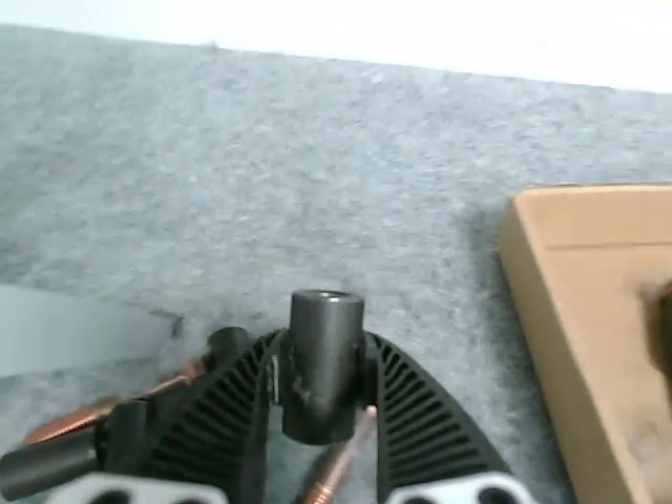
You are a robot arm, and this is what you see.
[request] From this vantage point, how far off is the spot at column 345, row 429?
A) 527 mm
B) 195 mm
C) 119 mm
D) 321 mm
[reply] C
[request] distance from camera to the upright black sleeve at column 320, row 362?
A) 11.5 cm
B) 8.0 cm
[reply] A
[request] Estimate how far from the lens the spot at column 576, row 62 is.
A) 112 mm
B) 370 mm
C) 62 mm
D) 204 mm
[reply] B
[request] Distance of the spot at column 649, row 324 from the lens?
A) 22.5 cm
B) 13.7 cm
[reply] A
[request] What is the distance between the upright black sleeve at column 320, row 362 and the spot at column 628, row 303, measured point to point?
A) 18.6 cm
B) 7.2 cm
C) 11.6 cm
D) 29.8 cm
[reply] A
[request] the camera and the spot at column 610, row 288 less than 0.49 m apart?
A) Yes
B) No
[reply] A
